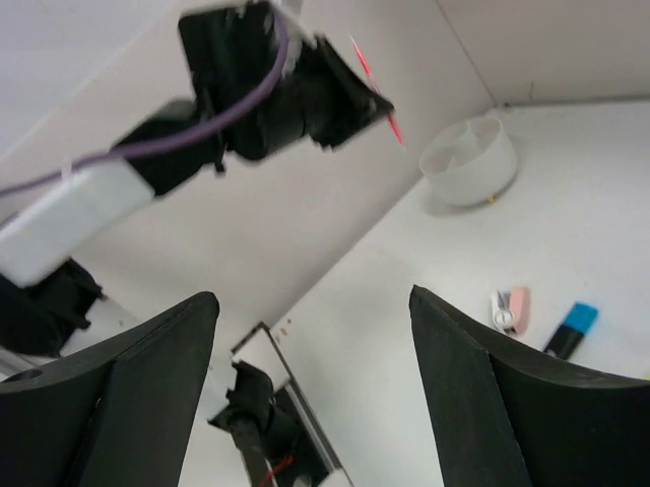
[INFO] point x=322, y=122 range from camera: 382 mm.
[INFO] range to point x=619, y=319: 417 mm.
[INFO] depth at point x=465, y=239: 653 mm.
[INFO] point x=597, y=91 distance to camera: 706 mm.
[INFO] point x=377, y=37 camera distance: 804 mm.
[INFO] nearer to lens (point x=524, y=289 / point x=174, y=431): Point x=174, y=431.
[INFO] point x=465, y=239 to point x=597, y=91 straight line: 372 mm.
